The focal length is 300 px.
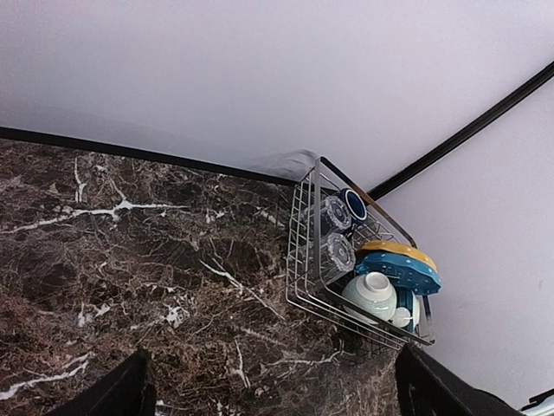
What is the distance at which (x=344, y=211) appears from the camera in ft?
1.770

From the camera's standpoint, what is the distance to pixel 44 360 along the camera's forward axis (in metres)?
0.213

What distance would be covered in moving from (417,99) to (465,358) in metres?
0.756

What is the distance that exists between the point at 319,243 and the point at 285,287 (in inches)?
4.53

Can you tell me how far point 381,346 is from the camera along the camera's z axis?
0.602 metres

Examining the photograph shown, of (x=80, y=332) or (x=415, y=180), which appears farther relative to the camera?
(x=415, y=180)

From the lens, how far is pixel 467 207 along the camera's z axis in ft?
2.480

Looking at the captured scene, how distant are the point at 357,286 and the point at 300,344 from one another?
150mm

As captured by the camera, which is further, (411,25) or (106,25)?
(411,25)

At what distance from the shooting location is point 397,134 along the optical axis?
0.683 metres

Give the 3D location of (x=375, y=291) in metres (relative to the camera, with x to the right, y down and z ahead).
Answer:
(0.188, 0.147, 0.493)

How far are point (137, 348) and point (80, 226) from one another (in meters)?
0.162

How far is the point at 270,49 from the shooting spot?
368 millimetres

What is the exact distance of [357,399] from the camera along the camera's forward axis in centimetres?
46.7

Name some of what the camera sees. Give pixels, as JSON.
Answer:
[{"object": "rack", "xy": [303, 235]}]

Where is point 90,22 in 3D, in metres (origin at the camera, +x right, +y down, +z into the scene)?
(-0.198, -0.207, 0.242)

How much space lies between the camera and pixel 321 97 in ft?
1.599

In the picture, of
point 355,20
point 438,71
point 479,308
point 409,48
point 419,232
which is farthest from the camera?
point 419,232
